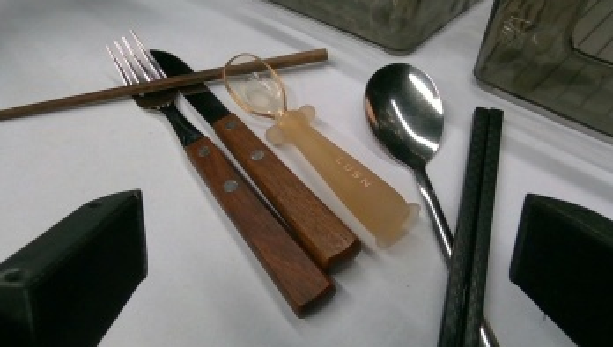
How far into the scene is the spot at pixel (251, 224), counting from the camera? Spell it out.
=> Fifteen centimetres
is the spot at pixel (36, 14) more distant from the lens than the spot at pixel (240, 152)
Answer yes or no.
=> Yes
Is the camera closer to the spot at pixel (196, 37) than to the spot at pixel (571, 118)? Answer yes or no.
=> No
How distant is the spot at pixel (506, 332) from the spot at pixel (36, 14)? Spell it out.
=> Forty centimetres
